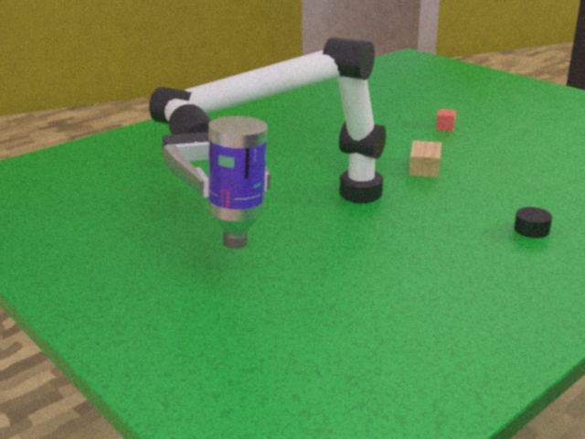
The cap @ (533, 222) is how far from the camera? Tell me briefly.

The cap @ (533, 222) is at a depth of 1067 millimeters.

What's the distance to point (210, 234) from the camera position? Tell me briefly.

The distance from the camera to point (210, 234) is 1102 millimeters.

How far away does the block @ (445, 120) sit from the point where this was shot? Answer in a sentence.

From where the picture was taken, the block @ (445, 120) is about 1461 millimeters away.

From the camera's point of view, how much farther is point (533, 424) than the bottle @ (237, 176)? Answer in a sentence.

The camera's distance to point (533, 424) is greater than its distance to the bottle @ (237, 176) by 1013 millimeters.

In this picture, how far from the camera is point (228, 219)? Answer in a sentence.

Relative to the camera, point (228, 219) sits at a depth of 825 millimeters.

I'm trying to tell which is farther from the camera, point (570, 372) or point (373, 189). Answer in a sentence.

Of point (570, 372) and point (373, 189), the one with the larger depth is point (373, 189).

